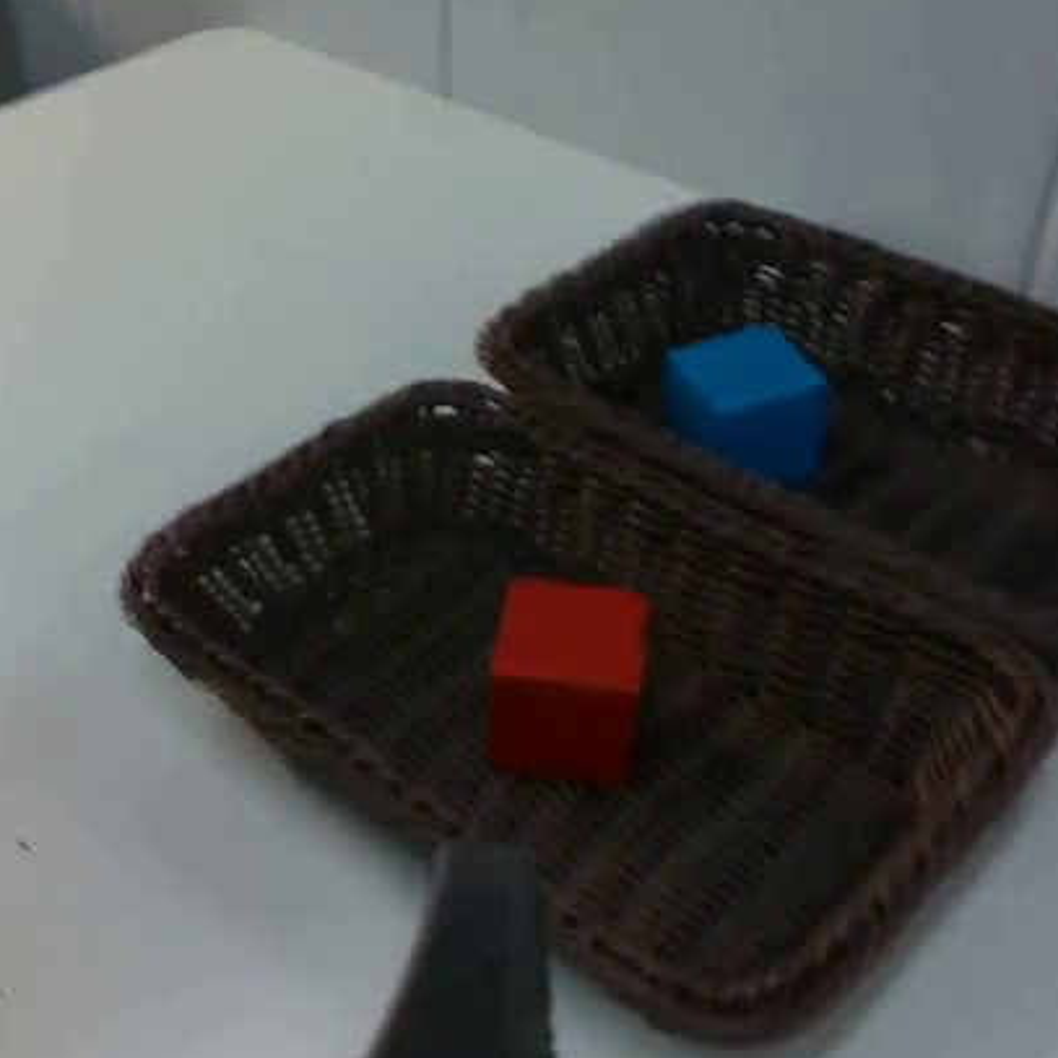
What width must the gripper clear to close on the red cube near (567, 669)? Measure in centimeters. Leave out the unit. 5
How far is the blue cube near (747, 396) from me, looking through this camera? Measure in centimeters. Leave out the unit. 64
